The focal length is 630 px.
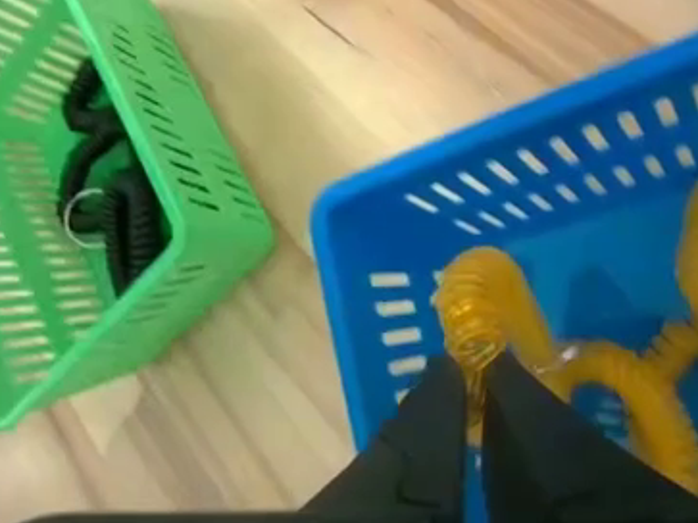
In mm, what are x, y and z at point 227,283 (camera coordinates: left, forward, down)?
(43, 228, 8)

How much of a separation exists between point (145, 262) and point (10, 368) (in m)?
0.058

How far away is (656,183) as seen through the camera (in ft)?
0.476

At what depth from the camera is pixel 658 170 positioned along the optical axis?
0.464ft

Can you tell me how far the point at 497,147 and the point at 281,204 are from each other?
0.373ft

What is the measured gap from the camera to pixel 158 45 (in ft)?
0.774

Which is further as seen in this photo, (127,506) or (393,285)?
(127,506)

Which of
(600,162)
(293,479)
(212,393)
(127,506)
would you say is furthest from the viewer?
(127,506)

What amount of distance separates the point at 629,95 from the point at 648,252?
0.056 metres

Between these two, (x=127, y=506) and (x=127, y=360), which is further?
(x=127, y=506)

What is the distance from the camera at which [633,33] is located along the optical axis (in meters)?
0.157

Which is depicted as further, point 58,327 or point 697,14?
point 58,327

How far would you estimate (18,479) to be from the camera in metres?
0.312

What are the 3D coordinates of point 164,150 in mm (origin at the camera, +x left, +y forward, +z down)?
(52, 185, -32)

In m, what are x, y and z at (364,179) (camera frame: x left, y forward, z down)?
(-0.004, 0.135, -0.017)

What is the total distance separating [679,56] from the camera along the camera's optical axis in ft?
0.333

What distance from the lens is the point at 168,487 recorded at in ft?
0.825

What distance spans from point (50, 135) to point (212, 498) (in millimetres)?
177

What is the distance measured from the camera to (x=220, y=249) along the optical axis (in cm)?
19.1

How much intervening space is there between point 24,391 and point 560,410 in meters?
0.205

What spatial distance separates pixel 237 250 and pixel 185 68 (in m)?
0.087

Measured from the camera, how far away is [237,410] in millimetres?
232

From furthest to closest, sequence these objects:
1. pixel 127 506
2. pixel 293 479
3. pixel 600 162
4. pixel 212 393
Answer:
pixel 127 506 → pixel 212 393 → pixel 293 479 → pixel 600 162
